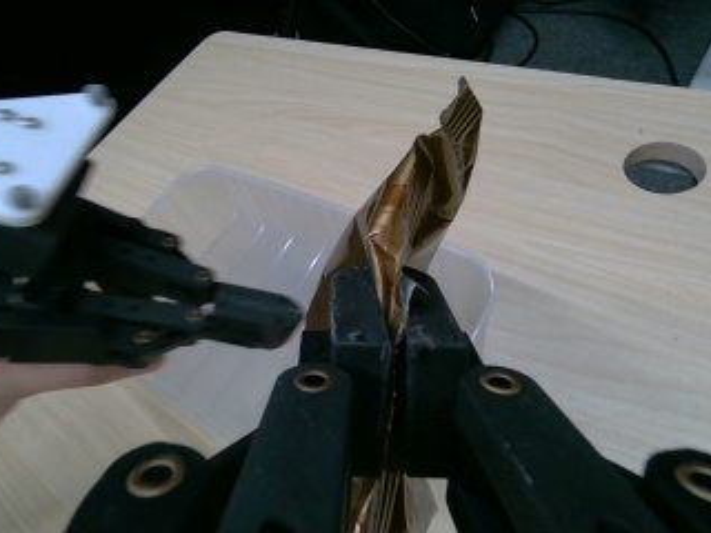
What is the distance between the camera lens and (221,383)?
13.55 inches

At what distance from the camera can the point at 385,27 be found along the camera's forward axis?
133.1 cm

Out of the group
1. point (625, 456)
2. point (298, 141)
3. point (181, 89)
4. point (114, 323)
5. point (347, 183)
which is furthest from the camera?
point (181, 89)

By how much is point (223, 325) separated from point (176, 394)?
178 mm

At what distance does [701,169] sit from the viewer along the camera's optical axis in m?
0.345

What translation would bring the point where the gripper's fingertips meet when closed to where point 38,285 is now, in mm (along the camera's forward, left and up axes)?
(53, 116, 2)

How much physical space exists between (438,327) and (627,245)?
0.293 m

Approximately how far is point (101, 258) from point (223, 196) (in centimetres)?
17.0

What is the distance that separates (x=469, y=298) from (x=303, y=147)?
0.867 ft

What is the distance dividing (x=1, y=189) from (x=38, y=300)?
46mm

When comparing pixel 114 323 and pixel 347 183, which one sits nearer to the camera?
pixel 114 323

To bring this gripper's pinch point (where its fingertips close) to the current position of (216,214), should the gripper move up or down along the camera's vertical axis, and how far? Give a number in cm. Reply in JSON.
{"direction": "up", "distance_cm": 4.9}

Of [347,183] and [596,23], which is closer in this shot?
[347,183]

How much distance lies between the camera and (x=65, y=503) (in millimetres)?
329

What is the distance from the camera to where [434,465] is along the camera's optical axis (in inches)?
3.16

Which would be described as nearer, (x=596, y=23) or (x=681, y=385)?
(x=681, y=385)

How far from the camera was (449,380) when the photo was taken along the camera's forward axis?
0.077 m

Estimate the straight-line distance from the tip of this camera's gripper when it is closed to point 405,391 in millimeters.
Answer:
37

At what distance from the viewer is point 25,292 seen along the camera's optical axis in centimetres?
16.1

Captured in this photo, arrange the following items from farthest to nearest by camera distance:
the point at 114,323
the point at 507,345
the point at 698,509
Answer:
the point at 507,345
the point at 114,323
the point at 698,509

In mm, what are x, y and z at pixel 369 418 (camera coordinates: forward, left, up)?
(78, -2, -25)

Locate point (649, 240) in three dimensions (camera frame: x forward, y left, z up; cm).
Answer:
(32.2, -19.0, 1.7)

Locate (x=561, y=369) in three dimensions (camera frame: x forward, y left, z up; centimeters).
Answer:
(29.3, -12.2, -6.2)

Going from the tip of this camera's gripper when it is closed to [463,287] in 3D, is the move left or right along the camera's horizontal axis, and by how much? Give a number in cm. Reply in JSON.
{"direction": "right", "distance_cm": 5.4}

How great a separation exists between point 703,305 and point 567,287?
7.2 cm

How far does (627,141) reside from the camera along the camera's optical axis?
366mm

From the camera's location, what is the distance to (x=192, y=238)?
359 millimetres
